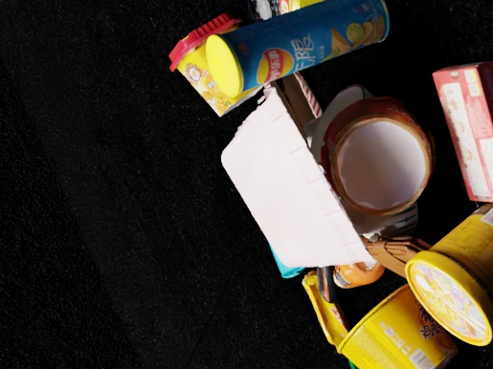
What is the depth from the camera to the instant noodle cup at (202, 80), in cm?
135.8
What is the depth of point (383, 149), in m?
0.94
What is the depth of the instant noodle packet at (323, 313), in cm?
140.0
